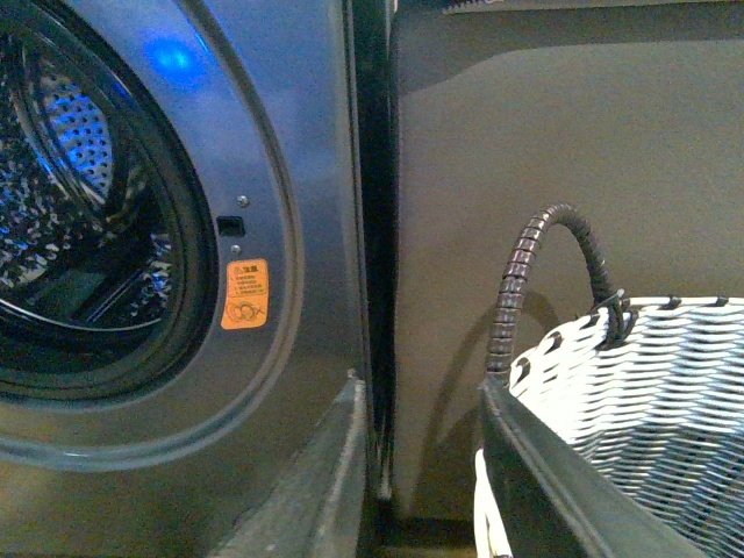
The arm's lateral step to align the jaws with the orange sticker near 247,302 is 10 cm left.
The gap from the gripper tips to the woven basket near 636,383 is around 29 cm.
Depth-wise, along the approach, the orange sticker near 247,302 lies in front of the fingers by 22 cm.
The washing machine near 181,285 is positioned to the gripper's left.
